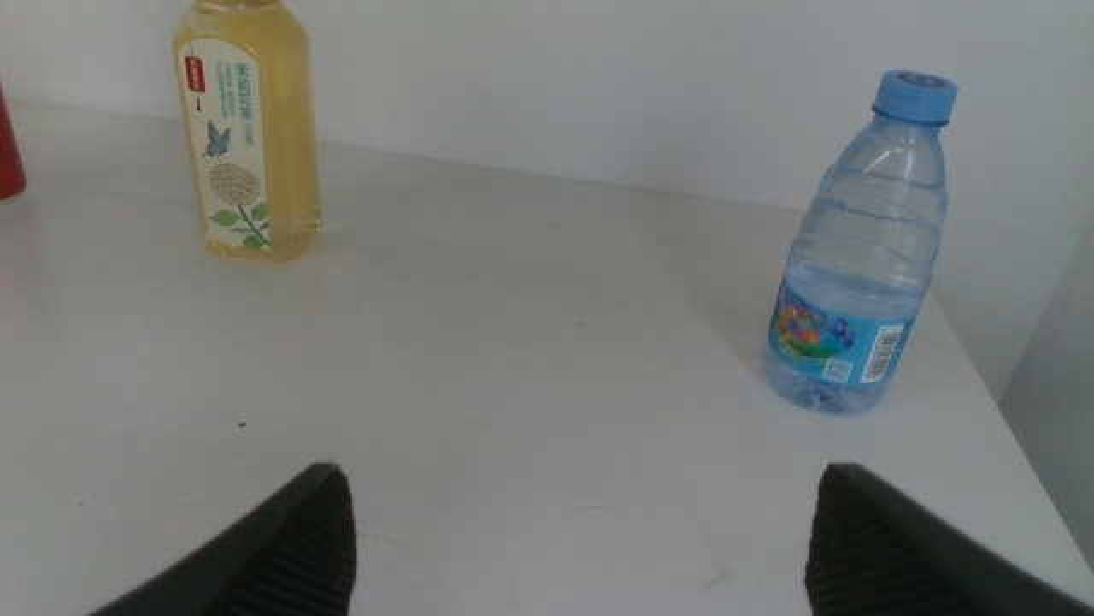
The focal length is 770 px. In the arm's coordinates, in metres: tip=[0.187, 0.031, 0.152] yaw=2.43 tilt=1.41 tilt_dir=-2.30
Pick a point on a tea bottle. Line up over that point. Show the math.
Tea bottle: at (248, 146)
Spot straight below the gripper: below the image
Offset right in the image ≈ -0.165 m
Offset up in the image ≈ 0.320 m
Image right, in the arm's axes = (cos(yaw), sin(yaw)) = (cos(2.43), sin(2.43)) = (-0.757, 0.653)
Image up, in the arm's axes = (-sin(yaw), cos(yaw)) = (-0.653, -0.757)
Move = offset right × image right + offset up × image up = -0.165 × (-0.757, 0.653) + 0.320 × (-0.653, -0.757) = (-0.084, -0.350) m
Target = tip + move = (0.187, 0.031) + (-0.084, -0.350) = (0.103, -0.319) m
Distance to move = √((-0.084)² + (-0.350)²) = 0.360 m
Lined up before moving (within 0.02 m)? 0.360 ≥ 0.02, so no
